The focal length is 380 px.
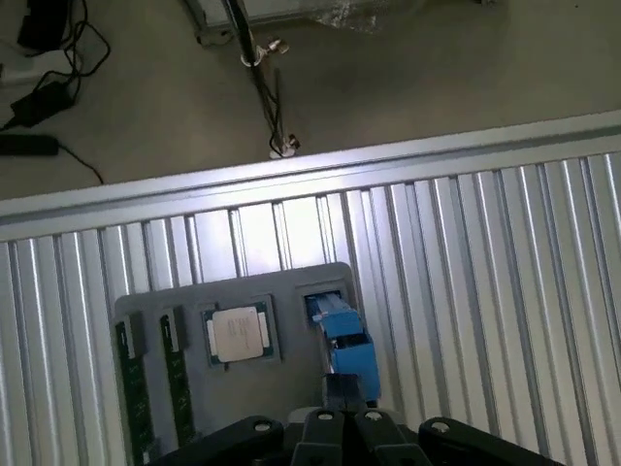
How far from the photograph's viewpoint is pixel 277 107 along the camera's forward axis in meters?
1.203

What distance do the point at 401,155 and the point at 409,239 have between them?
75 mm

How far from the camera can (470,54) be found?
4.001ft

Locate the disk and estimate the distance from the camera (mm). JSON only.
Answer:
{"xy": [344, 342], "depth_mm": 178}

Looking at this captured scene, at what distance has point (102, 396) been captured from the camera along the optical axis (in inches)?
12.89

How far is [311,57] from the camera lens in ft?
3.978

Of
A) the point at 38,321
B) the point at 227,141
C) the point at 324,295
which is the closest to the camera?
the point at 324,295

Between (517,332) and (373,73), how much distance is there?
106.6cm

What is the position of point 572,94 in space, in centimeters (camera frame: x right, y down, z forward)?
(84.2, -45.7, 120.9)

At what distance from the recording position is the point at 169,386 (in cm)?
29.8

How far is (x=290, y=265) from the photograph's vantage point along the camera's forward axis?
1.099ft

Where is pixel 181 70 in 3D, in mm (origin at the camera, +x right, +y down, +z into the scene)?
(-408, -533, 1210)

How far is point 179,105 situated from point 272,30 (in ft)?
1.258

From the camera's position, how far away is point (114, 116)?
1193mm

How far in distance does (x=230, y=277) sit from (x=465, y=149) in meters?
0.239

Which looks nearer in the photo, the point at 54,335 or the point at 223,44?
the point at 54,335

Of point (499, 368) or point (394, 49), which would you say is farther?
point (394, 49)

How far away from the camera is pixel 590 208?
0.343 m
